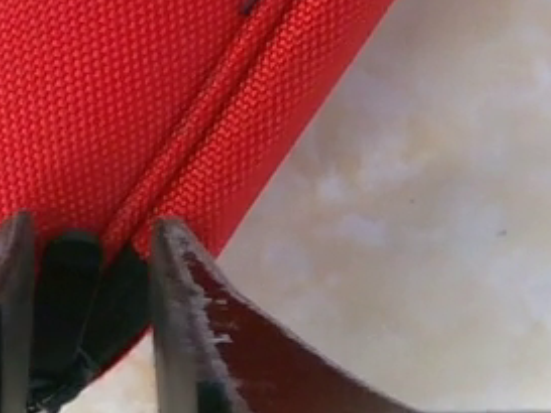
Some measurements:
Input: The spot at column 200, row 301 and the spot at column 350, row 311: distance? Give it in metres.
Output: My estimate is 0.139 metres.
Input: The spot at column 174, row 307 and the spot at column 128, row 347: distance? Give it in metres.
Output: My estimate is 0.047 metres.
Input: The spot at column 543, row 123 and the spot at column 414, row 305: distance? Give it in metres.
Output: My estimate is 0.057 metres.
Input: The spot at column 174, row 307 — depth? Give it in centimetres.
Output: 11.2 centimetres from the camera.
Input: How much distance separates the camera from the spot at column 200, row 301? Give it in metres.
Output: 0.107 metres, roughly.
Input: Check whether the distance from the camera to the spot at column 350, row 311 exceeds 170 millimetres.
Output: Yes
